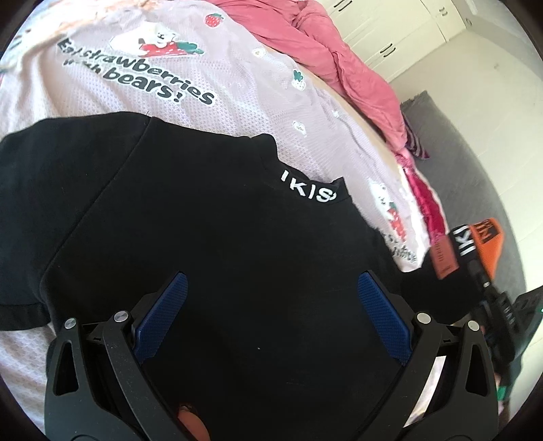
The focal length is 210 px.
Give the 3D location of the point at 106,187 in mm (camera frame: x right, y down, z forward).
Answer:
(-104, -18, 101)

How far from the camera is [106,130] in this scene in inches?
4.31

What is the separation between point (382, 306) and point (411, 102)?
223.3 cm

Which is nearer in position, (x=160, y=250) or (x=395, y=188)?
(x=160, y=250)

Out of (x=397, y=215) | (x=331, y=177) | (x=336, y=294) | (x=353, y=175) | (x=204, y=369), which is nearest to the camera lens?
(x=204, y=369)

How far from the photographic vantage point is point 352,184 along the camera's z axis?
0.37 m

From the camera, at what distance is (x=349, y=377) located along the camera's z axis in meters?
0.16

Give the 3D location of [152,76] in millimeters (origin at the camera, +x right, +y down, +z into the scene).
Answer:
(-134, -158, 169)

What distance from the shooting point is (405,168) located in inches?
40.97

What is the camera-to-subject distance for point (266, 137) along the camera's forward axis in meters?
0.22

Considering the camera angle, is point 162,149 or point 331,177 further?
point 331,177

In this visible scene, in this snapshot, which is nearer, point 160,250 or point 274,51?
point 160,250

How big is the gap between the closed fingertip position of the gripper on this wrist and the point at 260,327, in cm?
4.6

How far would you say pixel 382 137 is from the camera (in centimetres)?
101.2

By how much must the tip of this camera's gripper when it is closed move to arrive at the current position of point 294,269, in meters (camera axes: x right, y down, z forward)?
(0.021, 0.012, 0.051)

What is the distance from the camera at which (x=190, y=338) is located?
0.10m

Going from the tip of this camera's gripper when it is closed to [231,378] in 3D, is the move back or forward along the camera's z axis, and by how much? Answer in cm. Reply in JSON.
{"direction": "back", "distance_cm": 2.3}

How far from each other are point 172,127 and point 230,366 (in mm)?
191

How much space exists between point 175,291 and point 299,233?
13.8 centimetres

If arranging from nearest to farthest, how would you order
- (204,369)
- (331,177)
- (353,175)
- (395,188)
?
1. (204,369)
2. (331,177)
3. (353,175)
4. (395,188)

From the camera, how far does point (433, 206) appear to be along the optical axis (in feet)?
2.88

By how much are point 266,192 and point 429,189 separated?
1194 mm

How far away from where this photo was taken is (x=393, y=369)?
205 mm

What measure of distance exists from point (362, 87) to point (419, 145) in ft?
2.76

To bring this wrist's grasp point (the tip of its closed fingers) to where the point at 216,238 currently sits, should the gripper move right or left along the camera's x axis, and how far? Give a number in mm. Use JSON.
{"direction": "left", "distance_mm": 39}

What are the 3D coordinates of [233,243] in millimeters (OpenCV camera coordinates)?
(-28, 20, 153)

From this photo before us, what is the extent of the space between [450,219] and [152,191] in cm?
154.4
